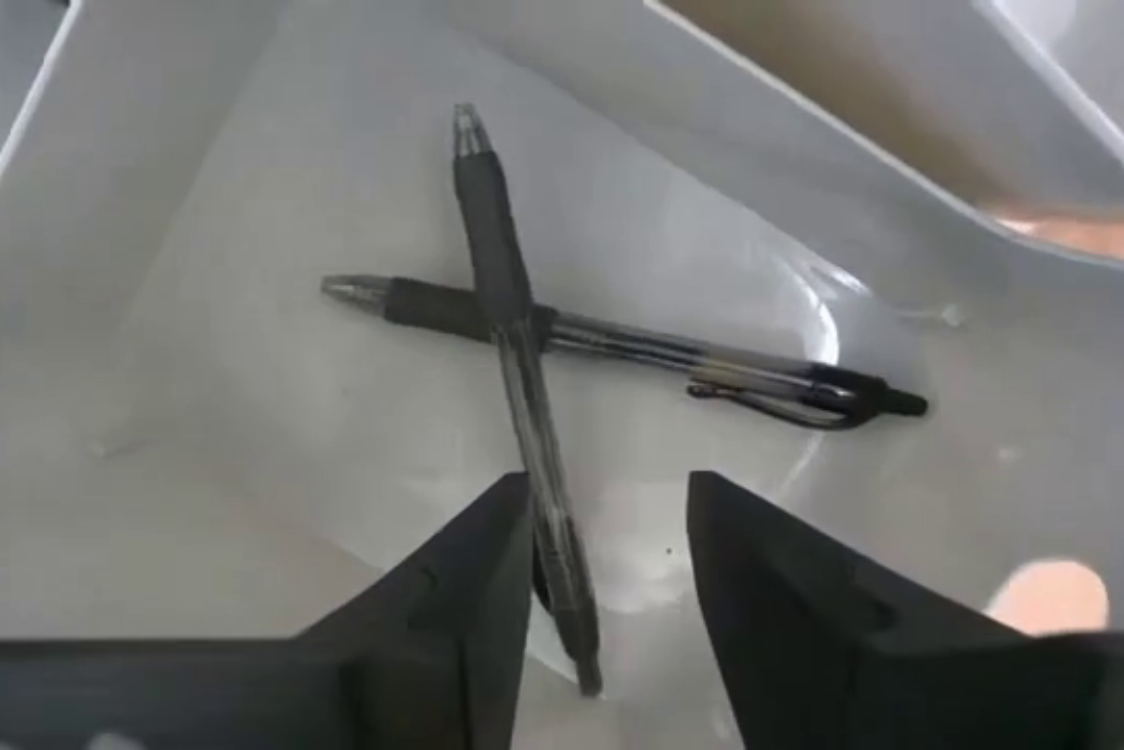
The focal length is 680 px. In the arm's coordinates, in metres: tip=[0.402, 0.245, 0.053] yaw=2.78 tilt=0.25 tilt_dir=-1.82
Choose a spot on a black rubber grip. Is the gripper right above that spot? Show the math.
Black rubber grip: pixel (504, 292)
Spot straight below the gripper: (594, 429)
Gap right in the picture ≈ -0.021 m
Gap up in the picture ≈ 0.032 m
Picture right, in the arm's axes = (cos(yaw), sin(yaw)) = (cos(2.78), sin(2.78)) = (-0.935, 0.354)
Picture up, in the arm's axes = (-sin(yaw), cos(yaw)) = (-0.354, -0.935)
Move = gap right * picture right + gap up * picture up = -0.021 * (-0.935, 0.354) + 0.032 * (-0.354, -0.935) = (0.008, -0.037) m
Target = tip + move = (0.402, 0.245) + (0.008, -0.037) = (0.410, 0.208) m
Distance to move = sqrt(0.008^2 + (-0.037)^2) = 0.038 m
Lined up (within 0.02 m)? 0.038 >= 0.02, so no
